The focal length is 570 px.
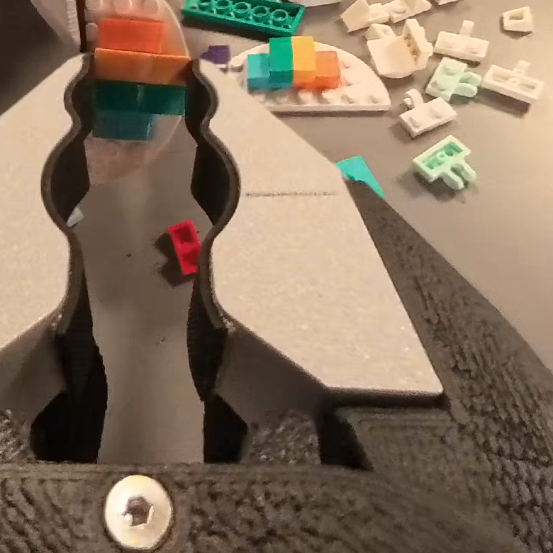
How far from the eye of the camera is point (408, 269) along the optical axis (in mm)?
87

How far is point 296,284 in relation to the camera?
0.269ft

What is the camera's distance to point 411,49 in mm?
206

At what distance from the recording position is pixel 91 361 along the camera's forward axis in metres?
0.167

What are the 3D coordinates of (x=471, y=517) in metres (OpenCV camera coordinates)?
(0.017, 0.020, 0.067)

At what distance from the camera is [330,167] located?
0.100 metres

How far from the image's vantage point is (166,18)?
0.137 meters

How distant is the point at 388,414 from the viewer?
0.072m

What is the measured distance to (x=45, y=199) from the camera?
8.5cm

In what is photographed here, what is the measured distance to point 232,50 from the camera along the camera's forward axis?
212mm
